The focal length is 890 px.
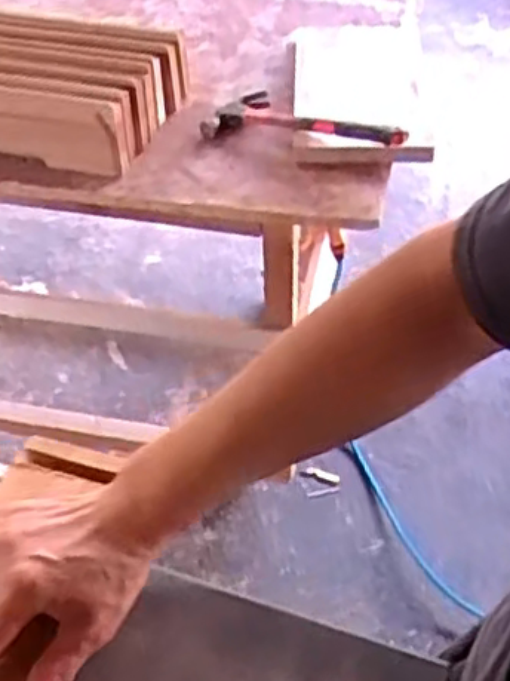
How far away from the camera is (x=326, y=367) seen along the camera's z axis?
529mm

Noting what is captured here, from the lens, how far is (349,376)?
0.529 meters

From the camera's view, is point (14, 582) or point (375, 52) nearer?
point (14, 582)

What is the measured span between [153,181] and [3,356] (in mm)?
1068

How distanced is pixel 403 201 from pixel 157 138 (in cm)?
129.0

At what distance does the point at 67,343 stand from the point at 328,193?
1.177 m

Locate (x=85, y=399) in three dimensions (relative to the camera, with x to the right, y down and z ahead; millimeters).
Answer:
(-360, 126, 1889)

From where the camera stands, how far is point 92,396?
190.3cm

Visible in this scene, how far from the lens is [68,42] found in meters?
1.162

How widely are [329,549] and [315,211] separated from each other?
2.581 ft

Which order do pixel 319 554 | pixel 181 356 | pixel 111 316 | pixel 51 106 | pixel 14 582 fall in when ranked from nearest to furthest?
pixel 14 582, pixel 51 106, pixel 111 316, pixel 319 554, pixel 181 356

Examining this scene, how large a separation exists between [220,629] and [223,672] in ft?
0.089

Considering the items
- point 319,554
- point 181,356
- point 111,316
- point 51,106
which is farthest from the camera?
point 181,356

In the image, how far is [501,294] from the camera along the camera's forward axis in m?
0.450

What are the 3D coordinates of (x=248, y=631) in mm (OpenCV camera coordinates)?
(-4, 183, 552)

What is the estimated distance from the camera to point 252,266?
2159mm

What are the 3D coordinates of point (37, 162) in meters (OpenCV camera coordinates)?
(-0.274, -0.224, 1.139)

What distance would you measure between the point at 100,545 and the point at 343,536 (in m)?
1.174

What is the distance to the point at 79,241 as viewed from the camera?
2323mm

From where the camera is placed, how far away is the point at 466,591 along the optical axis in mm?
1654

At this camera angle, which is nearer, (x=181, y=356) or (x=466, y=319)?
(x=466, y=319)

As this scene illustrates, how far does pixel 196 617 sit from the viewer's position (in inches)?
21.79

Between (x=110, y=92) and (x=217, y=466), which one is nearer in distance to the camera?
(x=217, y=466)
